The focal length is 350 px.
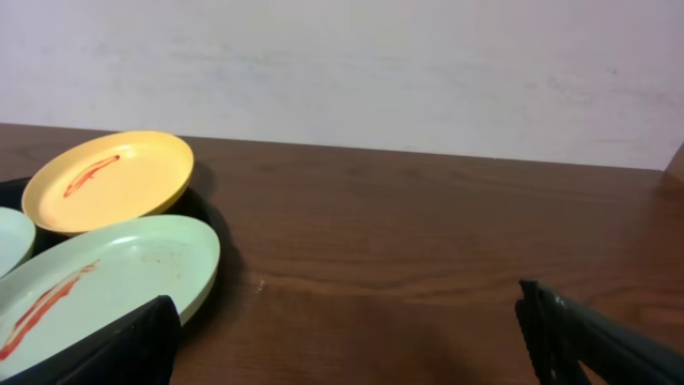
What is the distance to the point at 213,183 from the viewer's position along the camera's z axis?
48.7 cm

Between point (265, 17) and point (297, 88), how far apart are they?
11.2 centimetres

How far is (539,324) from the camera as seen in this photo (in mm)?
79

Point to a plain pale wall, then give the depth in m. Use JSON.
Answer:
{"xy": [374, 64], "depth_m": 0.537}

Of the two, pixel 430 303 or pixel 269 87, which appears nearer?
pixel 430 303

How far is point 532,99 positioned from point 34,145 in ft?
2.63

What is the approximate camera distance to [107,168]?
17.35 inches

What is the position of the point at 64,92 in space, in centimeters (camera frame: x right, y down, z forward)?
(-47.2, -17.0, 59.0)

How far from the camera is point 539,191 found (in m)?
0.52

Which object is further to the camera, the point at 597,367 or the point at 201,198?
the point at 201,198

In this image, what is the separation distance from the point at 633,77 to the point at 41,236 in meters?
0.80

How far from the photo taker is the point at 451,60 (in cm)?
52.6

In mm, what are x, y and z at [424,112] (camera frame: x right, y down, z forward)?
(141, -128, 569)

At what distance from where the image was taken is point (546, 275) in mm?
366

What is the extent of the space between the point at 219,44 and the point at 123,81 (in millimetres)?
185

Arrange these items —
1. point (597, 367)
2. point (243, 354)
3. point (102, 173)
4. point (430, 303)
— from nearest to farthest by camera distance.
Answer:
point (597, 367)
point (243, 354)
point (430, 303)
point (102, 173)

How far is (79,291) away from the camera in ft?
0.96

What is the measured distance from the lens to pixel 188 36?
20.94 inches
